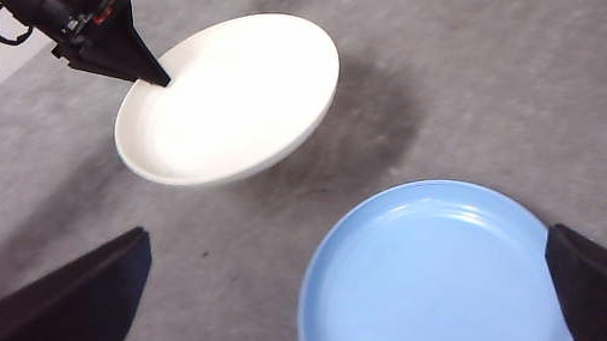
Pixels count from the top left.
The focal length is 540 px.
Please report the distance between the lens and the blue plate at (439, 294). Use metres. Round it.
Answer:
0.41 meters
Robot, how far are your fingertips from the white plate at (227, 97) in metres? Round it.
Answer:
0.37 meters
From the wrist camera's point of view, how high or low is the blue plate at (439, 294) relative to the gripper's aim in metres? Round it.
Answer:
Down 0.20 meters
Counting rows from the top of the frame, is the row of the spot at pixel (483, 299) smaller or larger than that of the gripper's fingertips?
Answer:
Larger
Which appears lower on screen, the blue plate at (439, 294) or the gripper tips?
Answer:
The blue plate at (439, 294)
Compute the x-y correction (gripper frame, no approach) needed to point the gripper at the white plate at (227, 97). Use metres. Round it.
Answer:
Left 0.11 meters, down 0.09 meters
